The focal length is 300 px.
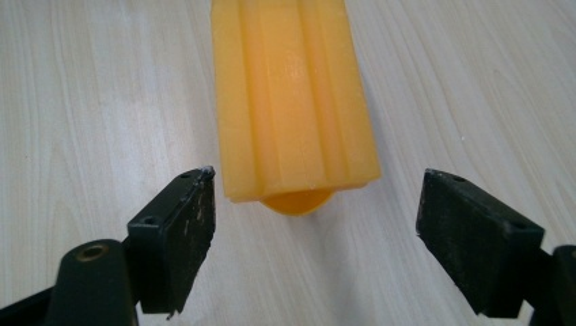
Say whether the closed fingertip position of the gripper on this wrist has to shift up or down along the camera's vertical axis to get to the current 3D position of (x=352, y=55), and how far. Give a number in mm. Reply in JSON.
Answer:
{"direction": "up", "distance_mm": 60}

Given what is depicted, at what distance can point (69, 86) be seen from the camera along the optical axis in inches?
9.09

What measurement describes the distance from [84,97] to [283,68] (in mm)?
178

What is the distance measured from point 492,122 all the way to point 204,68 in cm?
23.6

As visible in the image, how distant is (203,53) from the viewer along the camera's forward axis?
0.241m

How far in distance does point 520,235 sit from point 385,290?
16.1 cm

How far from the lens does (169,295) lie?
6.8 cm

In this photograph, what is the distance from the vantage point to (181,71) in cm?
23.7

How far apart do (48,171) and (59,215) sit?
34 mm

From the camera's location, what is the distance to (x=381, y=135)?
0.230 m

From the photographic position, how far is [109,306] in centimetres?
4.8

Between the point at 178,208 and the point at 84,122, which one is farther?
the point at 84,122

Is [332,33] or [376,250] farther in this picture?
[376,250]

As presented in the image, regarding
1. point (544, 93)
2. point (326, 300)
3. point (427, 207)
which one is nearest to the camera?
point (427, 207)

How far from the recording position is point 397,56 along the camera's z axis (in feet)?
0.807

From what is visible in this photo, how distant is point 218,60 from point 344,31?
0.215 ft

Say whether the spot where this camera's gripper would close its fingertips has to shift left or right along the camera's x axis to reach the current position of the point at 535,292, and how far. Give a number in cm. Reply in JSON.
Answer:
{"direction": "right", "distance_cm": 4.5}

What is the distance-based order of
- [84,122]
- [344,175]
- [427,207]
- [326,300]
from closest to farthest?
[427,207] → [344,175] → [326,300] → [84,122]

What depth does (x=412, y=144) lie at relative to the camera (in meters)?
0.229

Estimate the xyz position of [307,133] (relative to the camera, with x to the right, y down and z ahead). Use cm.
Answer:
(0.9, -1.3, 13.6)

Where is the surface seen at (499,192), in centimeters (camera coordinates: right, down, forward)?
(16.2, 2.3, 22.4)

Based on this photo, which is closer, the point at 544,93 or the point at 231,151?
the point at 231,151

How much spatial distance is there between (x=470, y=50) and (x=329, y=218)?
189 mm

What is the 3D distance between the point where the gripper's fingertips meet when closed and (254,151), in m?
0.034

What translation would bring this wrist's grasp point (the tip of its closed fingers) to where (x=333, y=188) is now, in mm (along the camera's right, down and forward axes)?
(12, 5, 22)

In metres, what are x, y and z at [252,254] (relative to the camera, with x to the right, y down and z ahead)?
(-0.025, 0.064, 0.206)

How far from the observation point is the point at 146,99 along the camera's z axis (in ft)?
0.756
